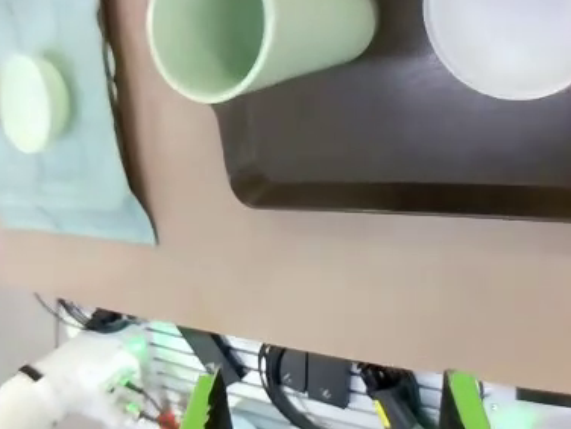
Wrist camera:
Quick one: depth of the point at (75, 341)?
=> Roughly 93.7 cm from the viewpoint.
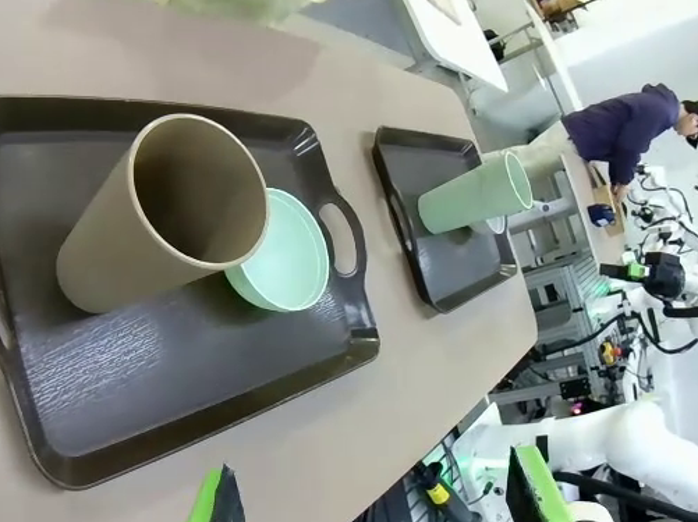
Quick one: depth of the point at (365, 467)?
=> Roughly 52.6 cm from the viewpoint.
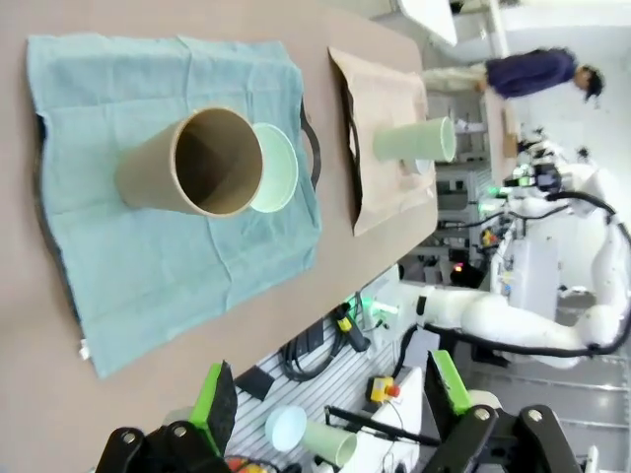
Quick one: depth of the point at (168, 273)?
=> Roughly 39.1 cm from the viewpoint.
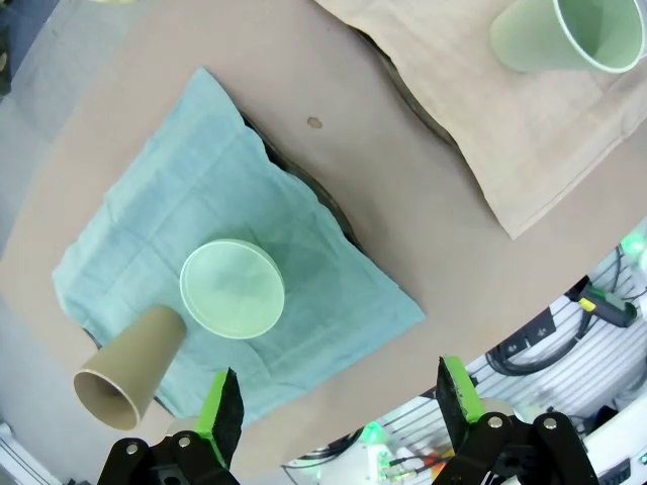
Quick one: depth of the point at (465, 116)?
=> Roughly 33.2 cm from the viewpoint.
